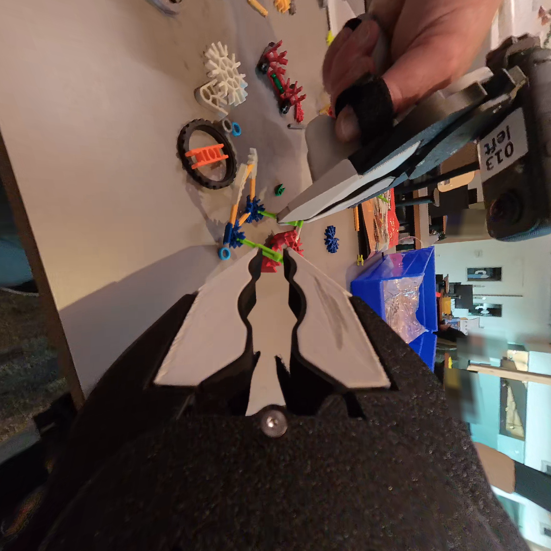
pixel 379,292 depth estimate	0.343 metres
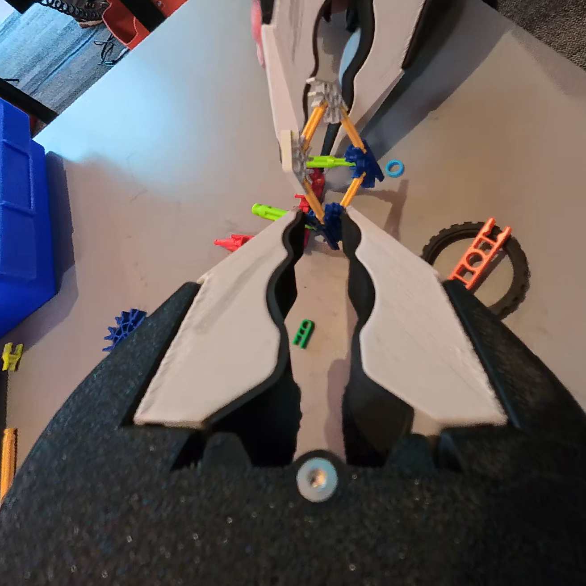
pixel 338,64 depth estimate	0.219 metres
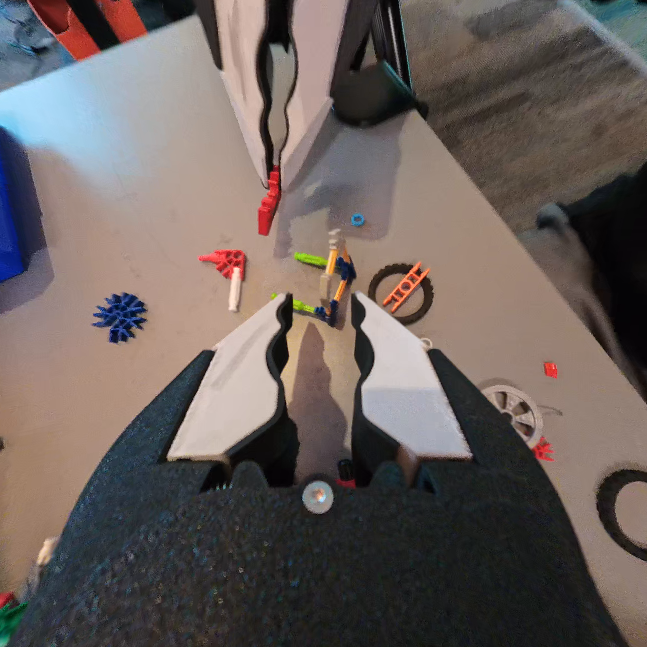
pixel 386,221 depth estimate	0.212 metres
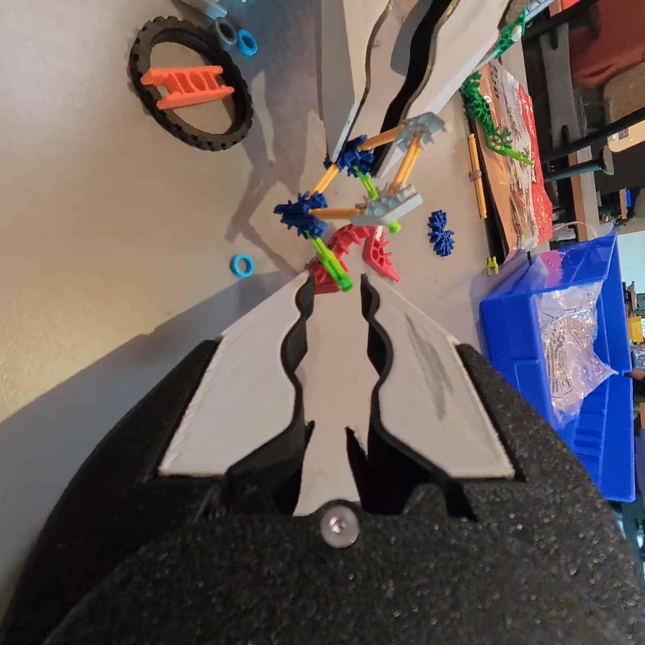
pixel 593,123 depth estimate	1.141 metres
